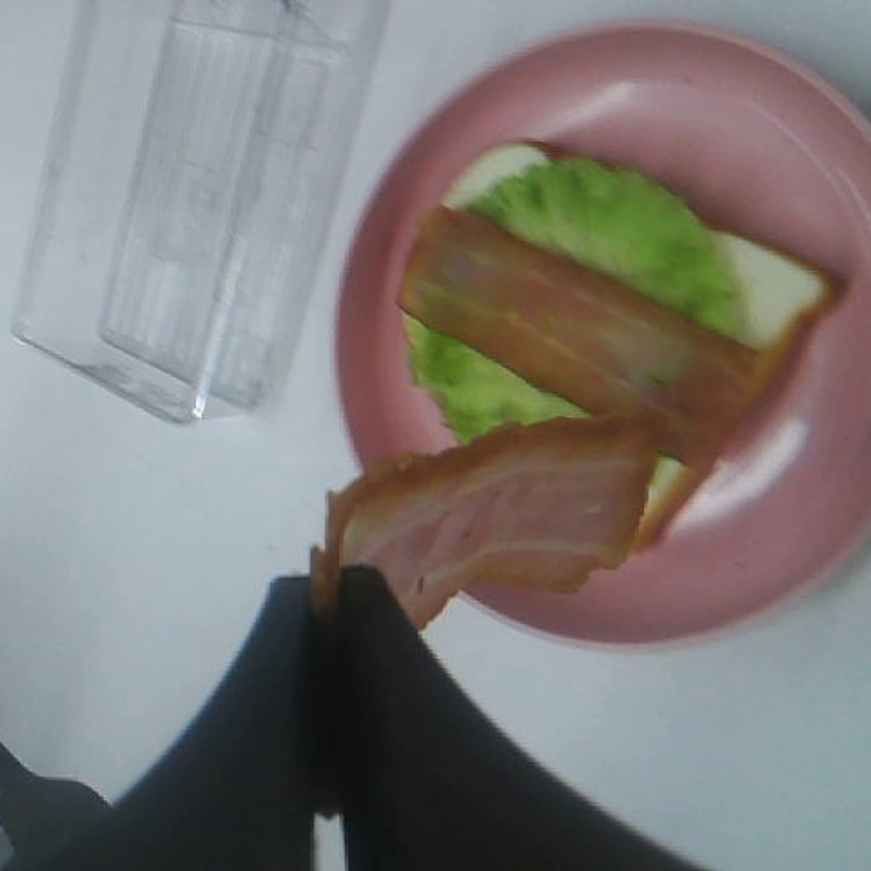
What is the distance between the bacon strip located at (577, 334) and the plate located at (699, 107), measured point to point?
3.4 inches

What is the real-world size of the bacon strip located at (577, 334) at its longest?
5.0 inches

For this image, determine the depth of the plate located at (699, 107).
12.2 inches

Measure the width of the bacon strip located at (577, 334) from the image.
1.7 inches

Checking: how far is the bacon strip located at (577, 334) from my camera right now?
12.3 inches

